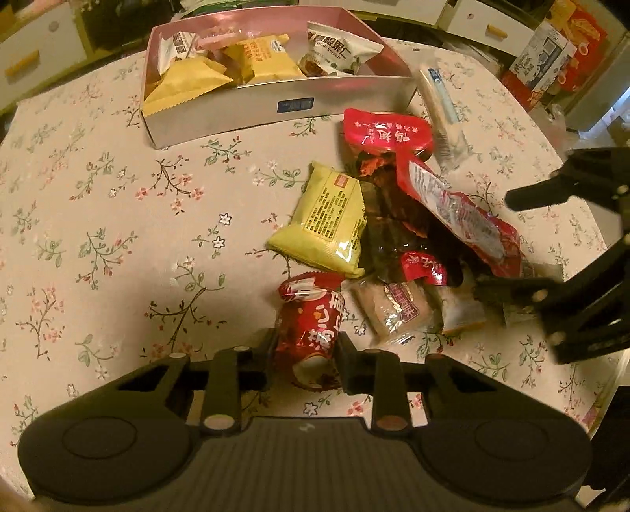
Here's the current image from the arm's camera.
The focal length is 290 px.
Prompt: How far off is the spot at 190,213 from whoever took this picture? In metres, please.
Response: 0.194 metres

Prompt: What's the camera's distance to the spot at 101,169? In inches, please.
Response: 7.7 inches

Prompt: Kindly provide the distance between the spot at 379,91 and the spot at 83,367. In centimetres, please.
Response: 32.5 centimetres

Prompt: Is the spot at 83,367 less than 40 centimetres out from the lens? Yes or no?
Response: yes

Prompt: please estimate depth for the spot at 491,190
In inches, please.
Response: 9.5 inches

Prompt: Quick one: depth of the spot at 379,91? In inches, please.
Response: 8.9 inches

